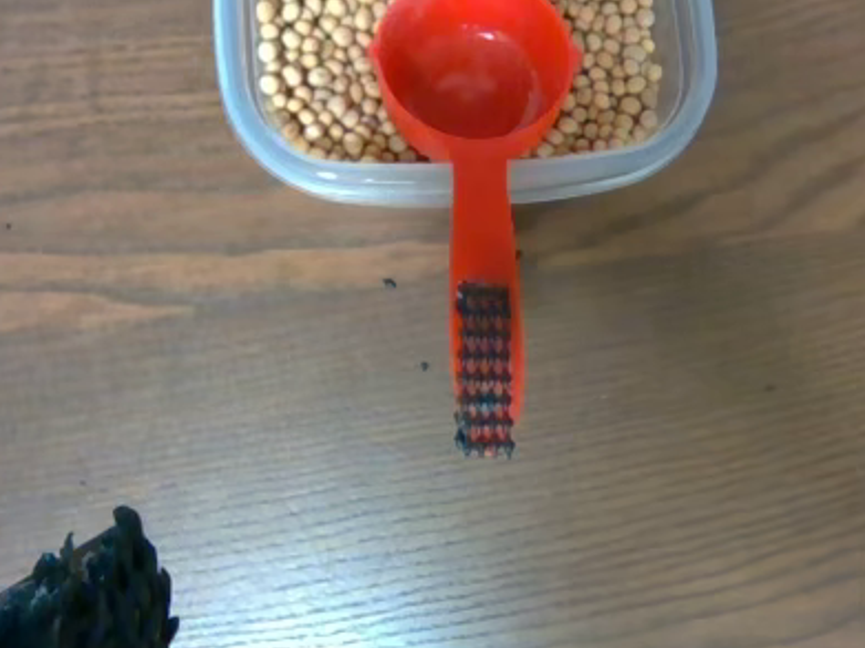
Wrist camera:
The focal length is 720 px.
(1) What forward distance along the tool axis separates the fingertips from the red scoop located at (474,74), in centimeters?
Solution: 17.6 cm
